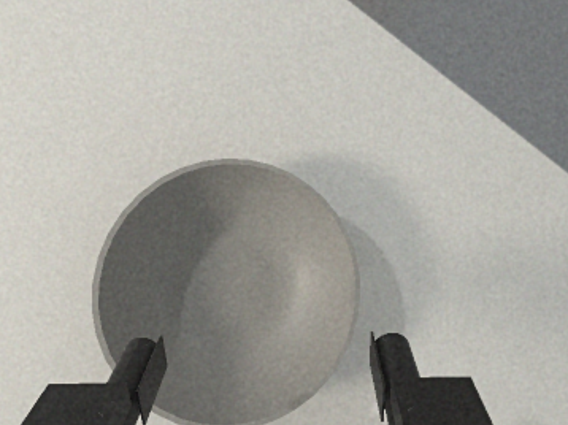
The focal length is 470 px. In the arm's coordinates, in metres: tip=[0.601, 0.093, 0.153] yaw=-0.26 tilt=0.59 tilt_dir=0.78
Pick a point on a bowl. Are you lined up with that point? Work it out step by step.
Bowl: at (229, 290)
Where the gripper would land: (218, 314)
Error right in the picture: about 0.007 m
Error up in the picture: about 0.014 m
Picture right, in the arm's axes = (cos(yaw), sin(yaw)) = (cos(-0.26), sin(-0.26)) = (0.966, -0.257)
Picture up, in the arm's axes = (-sin(yaw), cos(yaw)) = (0.257, 0.966)
Move = error right * picture right + error up * picture up = 0.007 * (0.966, -0.257) + 0.014 * (0.257, 0.966) = (0.010, 0.012) m
New position = tip + move = (0.601, 0.093) + (0.010, 0.012) = (0.611, 0.105) m
Length of the move = sqrt(0.010^2 + 0.012^2) = 0.016 m
Lined up (within 0.02 m)? 0.016 < 0.02, so yes
